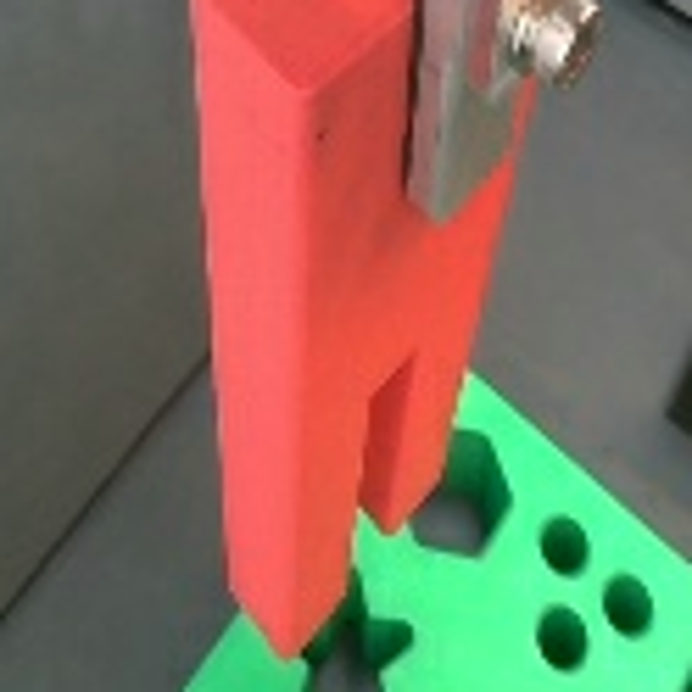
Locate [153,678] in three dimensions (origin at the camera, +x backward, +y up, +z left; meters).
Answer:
(-0.417, -0.117, 0.091)

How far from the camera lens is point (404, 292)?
168mm

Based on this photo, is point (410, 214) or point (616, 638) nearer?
point (410, 214)

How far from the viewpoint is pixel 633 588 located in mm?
390

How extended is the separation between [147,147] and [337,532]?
0.289 metres

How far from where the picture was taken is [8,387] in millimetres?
420

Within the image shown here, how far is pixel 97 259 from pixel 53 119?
0.186ft

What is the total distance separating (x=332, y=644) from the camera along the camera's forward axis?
0.410 meters

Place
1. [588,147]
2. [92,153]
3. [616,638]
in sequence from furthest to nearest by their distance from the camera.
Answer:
[588,147] > [92,153] > [616,638]

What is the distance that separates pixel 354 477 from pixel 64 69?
0.975 ft

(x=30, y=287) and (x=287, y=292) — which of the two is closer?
(x=287, y=292)

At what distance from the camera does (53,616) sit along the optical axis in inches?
16.84

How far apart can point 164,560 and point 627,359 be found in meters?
0.264

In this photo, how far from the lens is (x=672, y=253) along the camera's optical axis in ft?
1.715

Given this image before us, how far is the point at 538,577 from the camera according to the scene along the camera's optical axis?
386 millimetres

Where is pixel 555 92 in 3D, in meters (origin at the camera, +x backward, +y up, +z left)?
(-0.577, 0.127, -0.139)

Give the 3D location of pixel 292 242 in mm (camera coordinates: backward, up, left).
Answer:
(-130, 12, 8)

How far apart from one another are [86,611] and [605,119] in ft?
1.273

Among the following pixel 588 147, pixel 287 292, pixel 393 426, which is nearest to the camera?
pixel 287 292

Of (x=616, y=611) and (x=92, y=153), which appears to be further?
(x=92, y=153)

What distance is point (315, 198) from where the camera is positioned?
12.5 centimetres

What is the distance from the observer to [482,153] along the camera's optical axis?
0.141m

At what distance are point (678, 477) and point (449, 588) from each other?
153 mm
